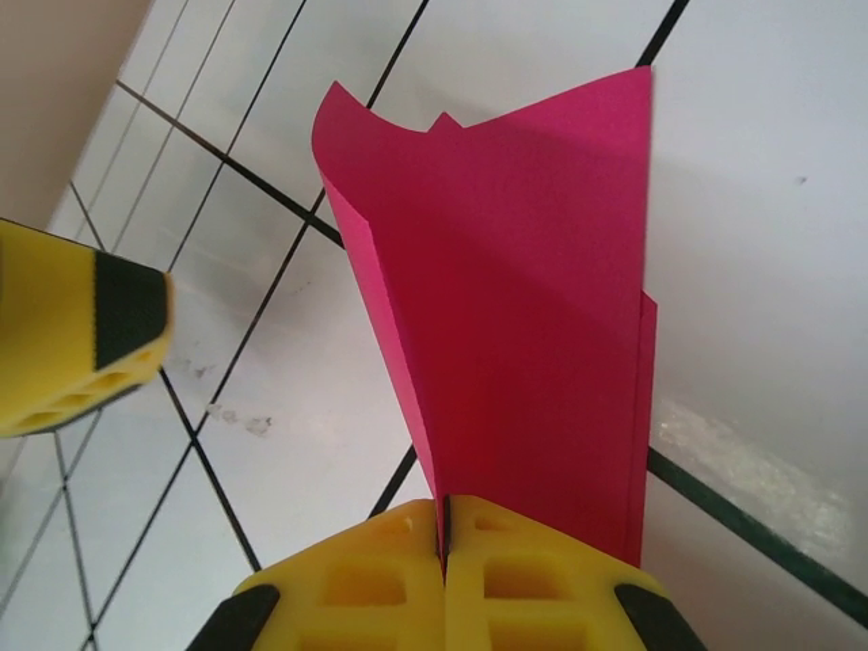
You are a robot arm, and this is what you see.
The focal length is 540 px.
how far to strafe and how far to raise or lower to aim at the paper near 492,233
I need it in meters. Answer in a sentence.
Lining up the fingers on the paper near 492,233 means moving them 0.013 m right and 0.034 m up.
How much more must the gripper move forward for its fingers to be level with the paper near 492,233? I need it in meters. Answer in a sentence.
Counting only the direction the gripper points, the paper near 492,233 is ahead of the jaw tips by 0.063 m.
